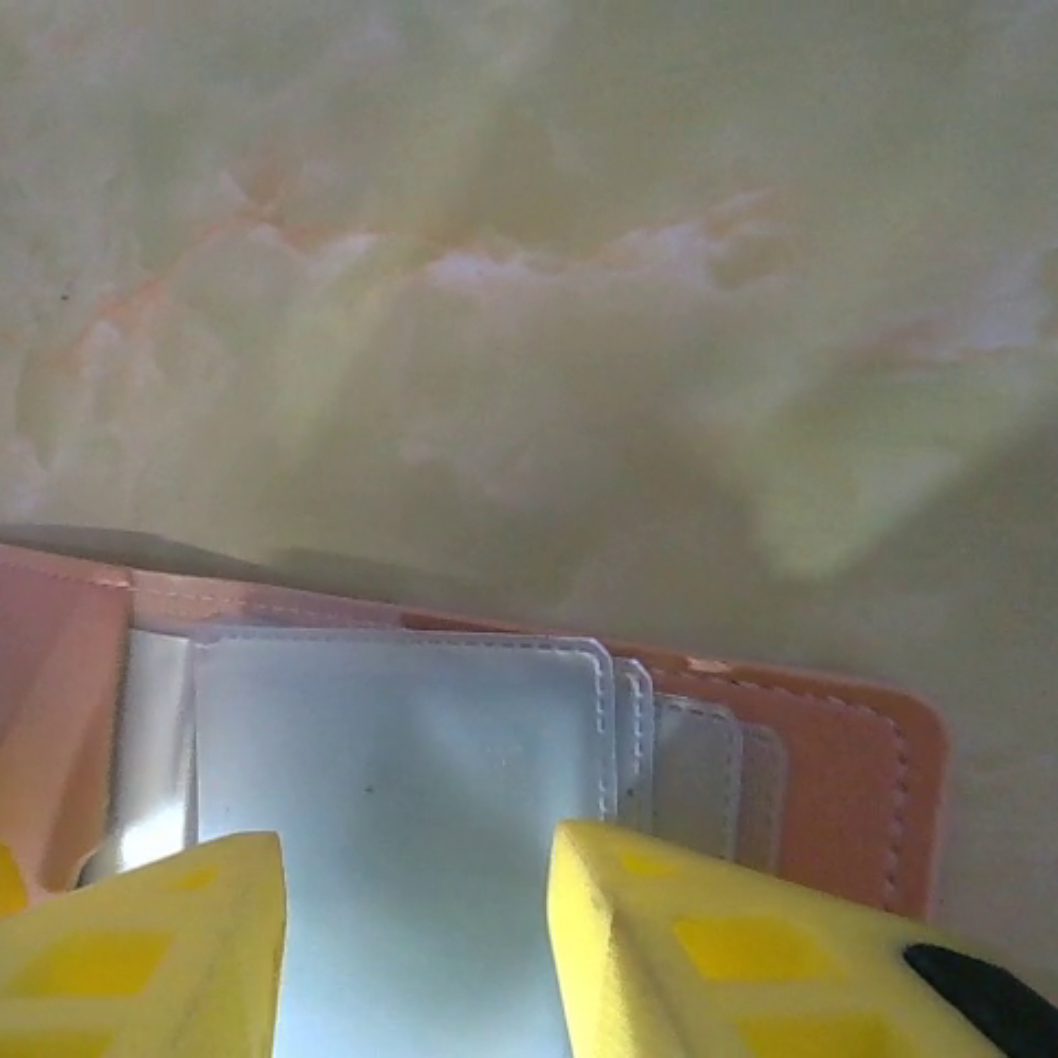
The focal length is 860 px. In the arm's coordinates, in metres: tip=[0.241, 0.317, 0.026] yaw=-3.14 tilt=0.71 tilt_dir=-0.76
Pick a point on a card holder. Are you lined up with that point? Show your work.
Card holder: pixel (838, 761)
Where the gripper would land if lowered vertically: (455, 845)
Error right in the picture ≈ 0.040 m
Error up in the picture ≈ 0.012 m
Picture right, in the arm's axes = (cos(yaw), sin(yaw)) = (cos(-3.14), sin(-3.14)) = (-1.000, -0.002)
Picture up, in the arm's axes = (-sin(yaw), cos(yaw)) = (0.002, -1.000)
Move = error right · picture right + error up · picture up = 0.040 · (-1.000, -0.002) + 0.012 · (0.002, -1.000) = (-0.040, -0.012) m
Goal = tip + move = (0.241, 0.317) + (-0.040, -0.012) = (0.201, 0.305) m
Length of the move = √((-0.040)² + (-0.012)²) = 0.042 m
Lined up (within 0.02 m)? 0.042 ≥ 0.02, so no
